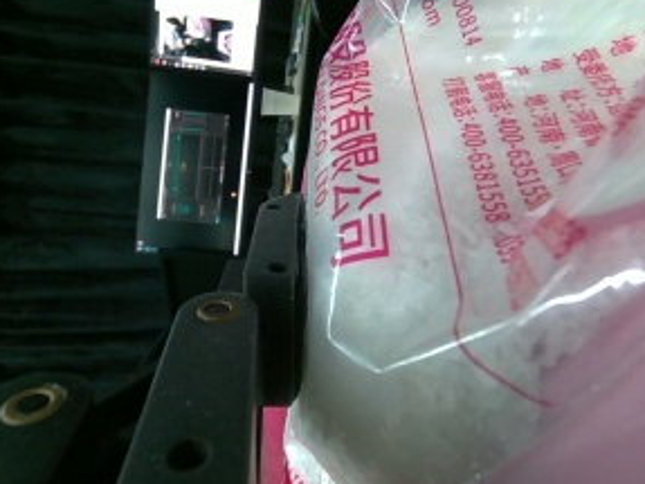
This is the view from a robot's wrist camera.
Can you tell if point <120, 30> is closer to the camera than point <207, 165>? no
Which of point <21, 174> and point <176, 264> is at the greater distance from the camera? point <21, 174>
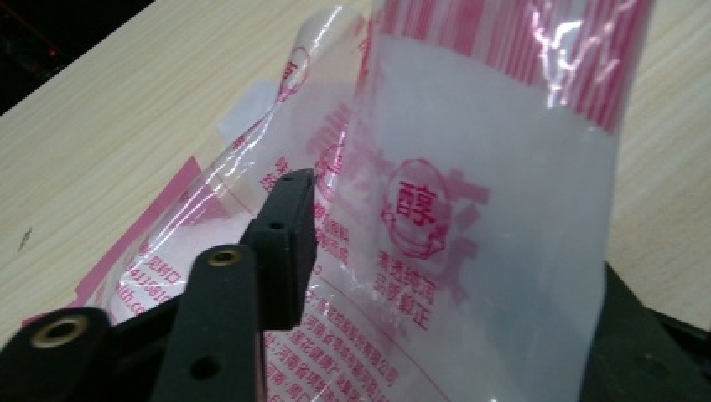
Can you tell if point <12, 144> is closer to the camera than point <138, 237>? no
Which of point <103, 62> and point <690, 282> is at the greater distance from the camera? point <103, 62>
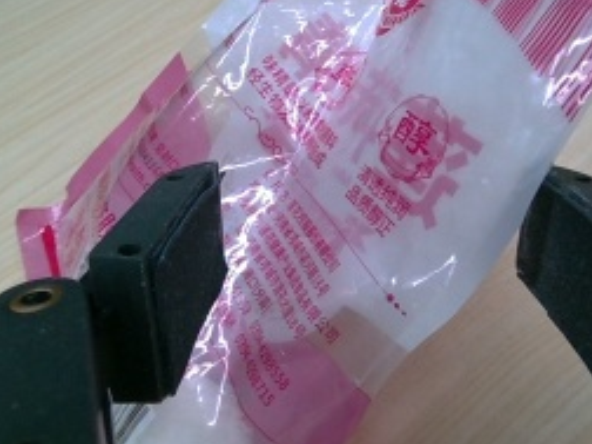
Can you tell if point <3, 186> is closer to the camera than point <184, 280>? no
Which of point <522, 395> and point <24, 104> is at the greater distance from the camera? point <24, 104>
